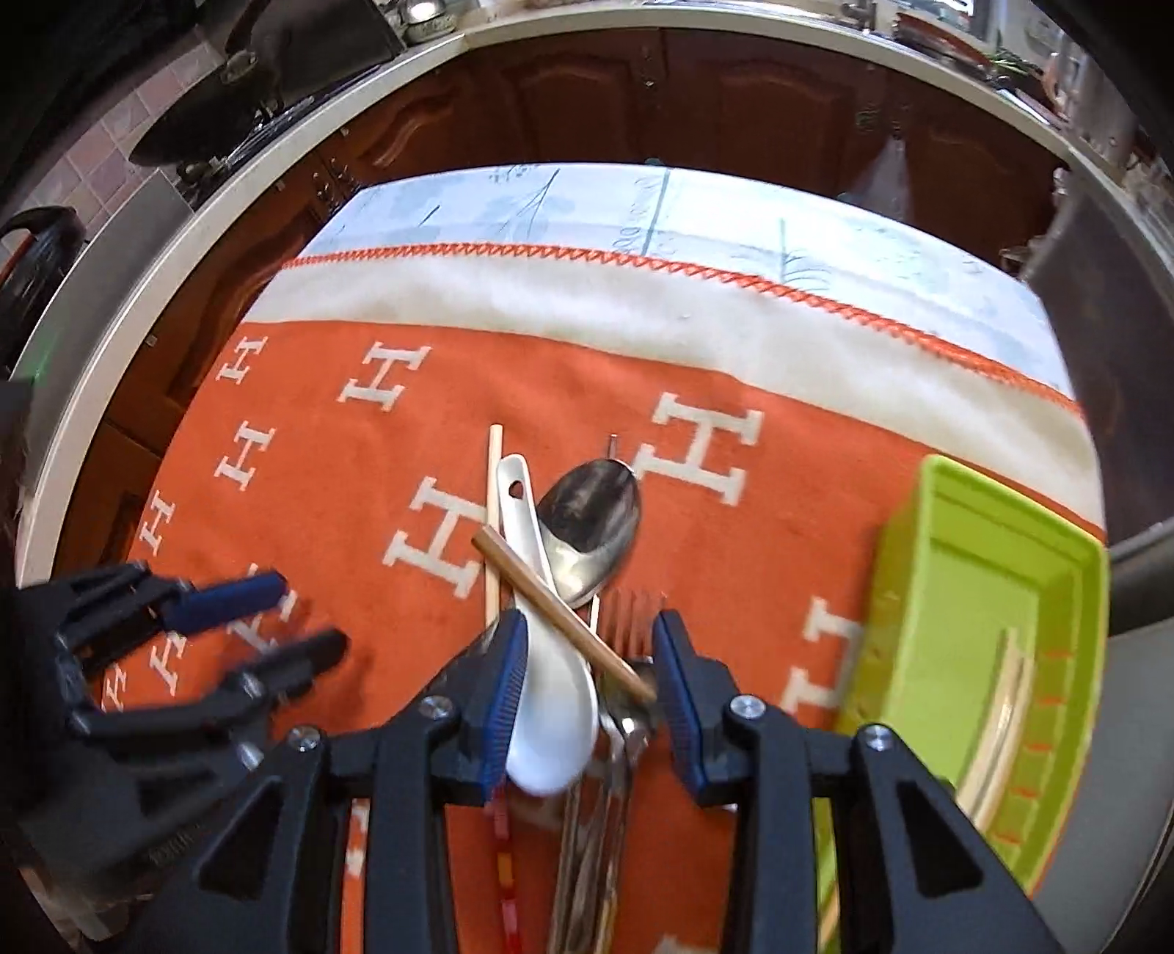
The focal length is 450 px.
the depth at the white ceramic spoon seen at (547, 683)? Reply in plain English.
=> Around 0.145 meters.
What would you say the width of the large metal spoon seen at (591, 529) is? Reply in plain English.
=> Around 0.035 meters, I'd say.
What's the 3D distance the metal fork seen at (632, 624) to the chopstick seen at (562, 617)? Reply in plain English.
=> That's roughly 0.028 meters.
